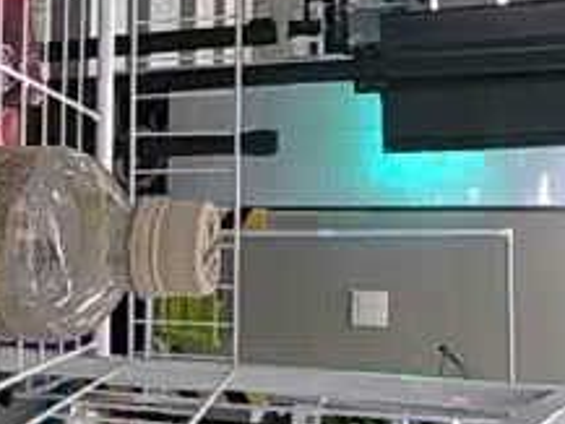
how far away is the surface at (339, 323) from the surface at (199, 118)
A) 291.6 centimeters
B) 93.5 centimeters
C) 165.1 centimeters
B)
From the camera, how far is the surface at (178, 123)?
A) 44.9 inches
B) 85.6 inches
B)
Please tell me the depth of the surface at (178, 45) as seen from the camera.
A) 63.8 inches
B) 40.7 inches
A)
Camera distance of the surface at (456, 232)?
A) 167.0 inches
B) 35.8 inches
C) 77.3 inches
C)
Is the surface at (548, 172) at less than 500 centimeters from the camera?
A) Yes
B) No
A)
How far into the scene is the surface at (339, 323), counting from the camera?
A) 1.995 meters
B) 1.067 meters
A)
